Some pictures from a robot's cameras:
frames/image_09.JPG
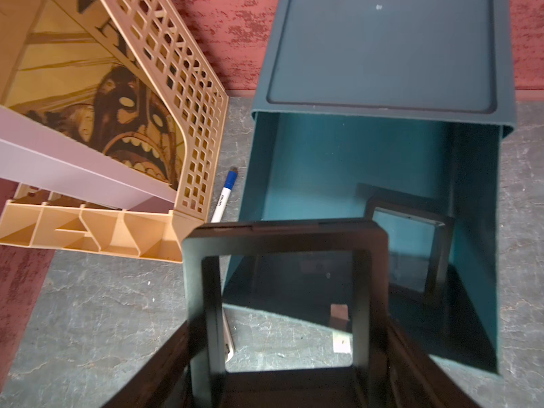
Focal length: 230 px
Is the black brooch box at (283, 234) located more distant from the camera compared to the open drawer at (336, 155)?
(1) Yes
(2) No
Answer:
2
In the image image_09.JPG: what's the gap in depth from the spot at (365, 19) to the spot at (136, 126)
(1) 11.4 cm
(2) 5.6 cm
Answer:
1
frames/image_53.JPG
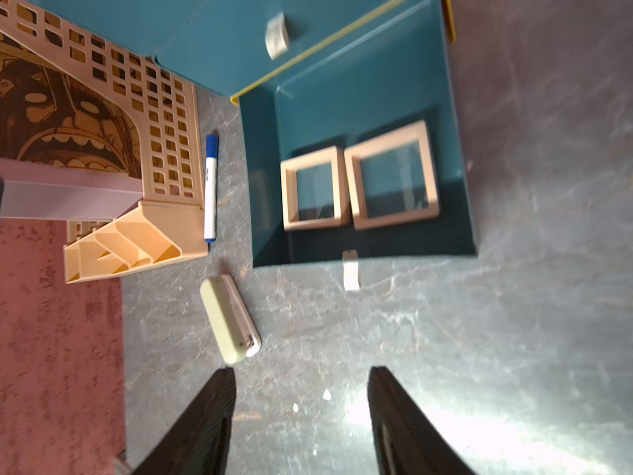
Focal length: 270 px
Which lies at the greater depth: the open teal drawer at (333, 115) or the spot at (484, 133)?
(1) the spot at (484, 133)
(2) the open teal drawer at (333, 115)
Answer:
2
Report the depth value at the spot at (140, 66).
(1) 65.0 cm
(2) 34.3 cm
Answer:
2
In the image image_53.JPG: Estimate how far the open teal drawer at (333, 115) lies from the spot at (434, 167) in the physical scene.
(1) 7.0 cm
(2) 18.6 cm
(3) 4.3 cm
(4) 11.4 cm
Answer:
4
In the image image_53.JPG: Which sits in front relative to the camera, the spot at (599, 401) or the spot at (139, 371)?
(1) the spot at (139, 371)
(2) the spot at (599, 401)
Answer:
2
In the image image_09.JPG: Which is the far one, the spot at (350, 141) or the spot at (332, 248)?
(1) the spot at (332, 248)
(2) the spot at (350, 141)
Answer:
2
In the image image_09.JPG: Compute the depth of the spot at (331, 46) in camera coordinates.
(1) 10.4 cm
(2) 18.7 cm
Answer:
2
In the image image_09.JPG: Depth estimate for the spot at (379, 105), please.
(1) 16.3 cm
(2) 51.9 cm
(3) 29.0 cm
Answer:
1
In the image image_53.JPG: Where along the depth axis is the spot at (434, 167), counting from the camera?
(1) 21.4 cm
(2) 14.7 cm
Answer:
1
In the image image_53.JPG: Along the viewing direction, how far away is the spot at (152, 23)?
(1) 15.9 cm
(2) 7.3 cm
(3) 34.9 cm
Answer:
1
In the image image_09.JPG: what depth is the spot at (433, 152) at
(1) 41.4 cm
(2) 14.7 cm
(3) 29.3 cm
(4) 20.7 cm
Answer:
4
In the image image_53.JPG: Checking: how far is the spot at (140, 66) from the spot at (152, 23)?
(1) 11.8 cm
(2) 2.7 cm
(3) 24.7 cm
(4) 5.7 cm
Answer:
3
